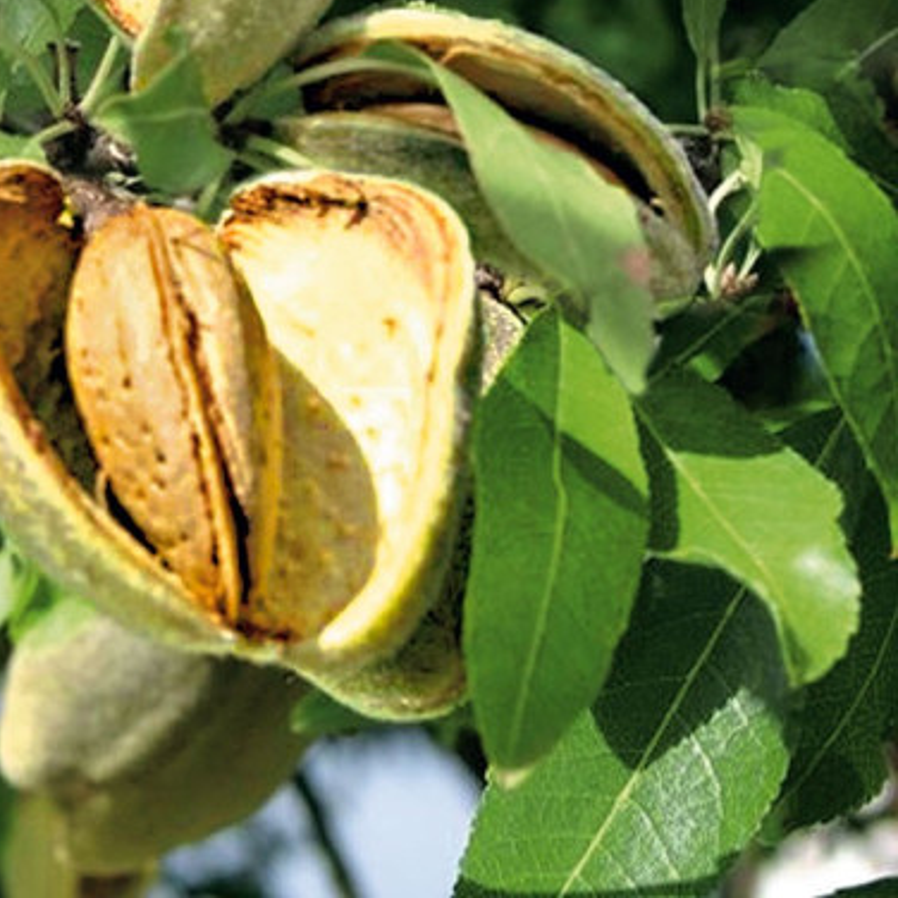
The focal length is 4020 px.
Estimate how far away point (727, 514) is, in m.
0.36
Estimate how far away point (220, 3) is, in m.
0.36
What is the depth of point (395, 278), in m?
0.34
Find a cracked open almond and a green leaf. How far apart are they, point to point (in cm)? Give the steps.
Cracked open almond: pixel (218, 407), depth ≈ 33.6 cm
Green leaf: pixel (548, 540), depth ≈ 34.4 cm
Gap in the image plane ≈ 3.1 cm
Depth gap = 34.4 - 33.6 = 0.8 cm
Straight-line distance = √(gap in the image plane² + depth gap²) = √(3.1² + 0.8²) = 3.2 cm
